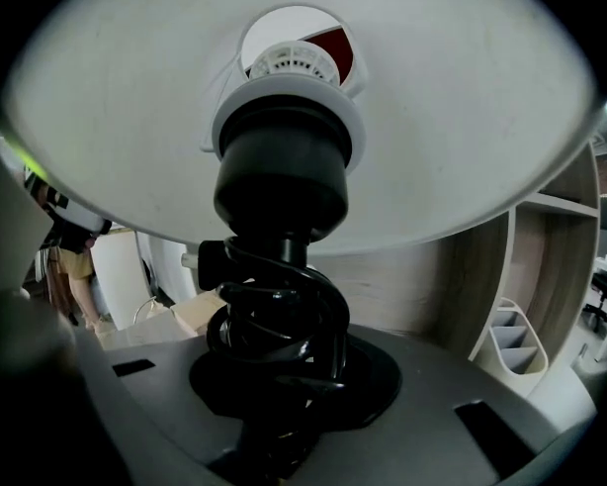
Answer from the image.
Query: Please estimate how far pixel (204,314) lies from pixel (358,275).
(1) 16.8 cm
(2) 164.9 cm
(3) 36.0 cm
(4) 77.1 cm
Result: 3
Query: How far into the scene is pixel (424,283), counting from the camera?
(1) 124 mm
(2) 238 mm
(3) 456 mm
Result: 2
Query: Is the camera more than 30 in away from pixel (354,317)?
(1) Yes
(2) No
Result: 2
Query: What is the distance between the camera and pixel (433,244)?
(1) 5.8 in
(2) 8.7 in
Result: 2
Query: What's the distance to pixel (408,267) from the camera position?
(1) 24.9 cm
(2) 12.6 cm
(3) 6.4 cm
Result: 1
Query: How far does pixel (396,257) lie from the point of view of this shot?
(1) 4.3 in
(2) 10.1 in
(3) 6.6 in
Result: 2
